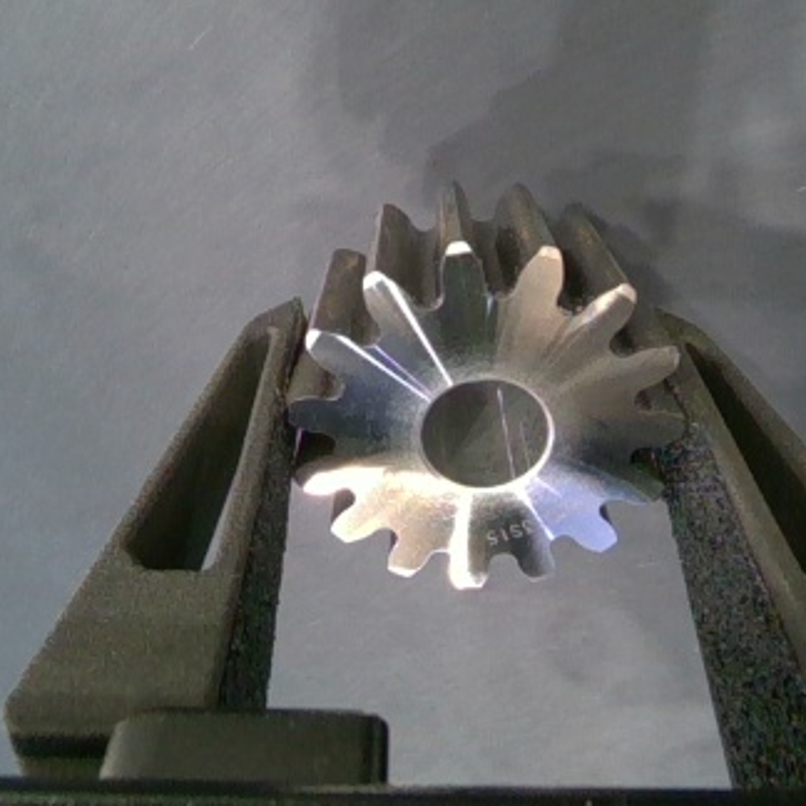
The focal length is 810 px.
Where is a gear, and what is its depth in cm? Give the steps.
Location: (483, 411)
Edge pixels: (289, 414), (677, 354)
Apparent size = √((677 - 289)² + (414 - 354)²) = 393 px
Real size ≈ 4.7 cm
Distance = focal length · real size / apparent size = 810 · 4.7 / 393 = 9.7 cm
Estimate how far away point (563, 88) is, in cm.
14.6
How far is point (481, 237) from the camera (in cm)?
11.0
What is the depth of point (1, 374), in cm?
20.2
